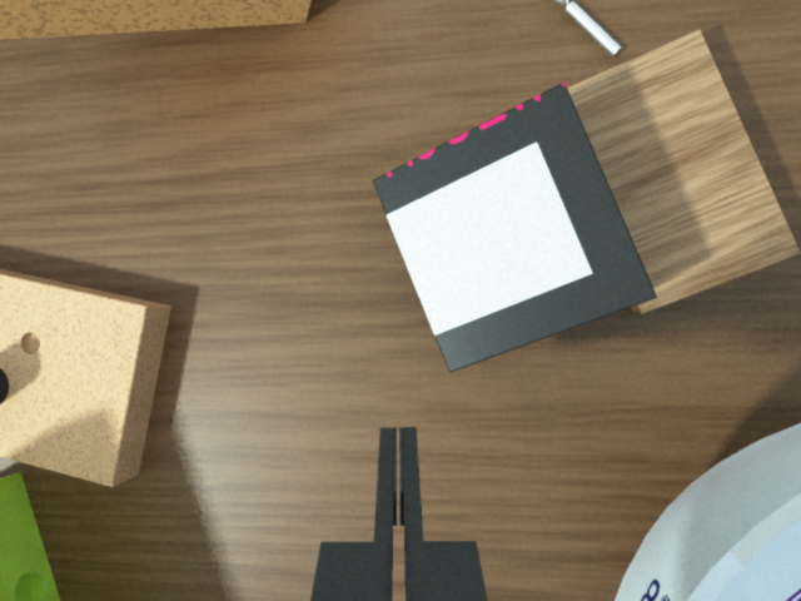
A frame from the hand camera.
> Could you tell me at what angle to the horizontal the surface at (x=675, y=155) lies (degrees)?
0
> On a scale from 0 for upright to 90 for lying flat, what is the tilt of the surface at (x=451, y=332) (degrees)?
78
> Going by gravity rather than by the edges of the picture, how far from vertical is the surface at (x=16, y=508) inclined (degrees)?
0
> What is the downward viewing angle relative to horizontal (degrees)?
82
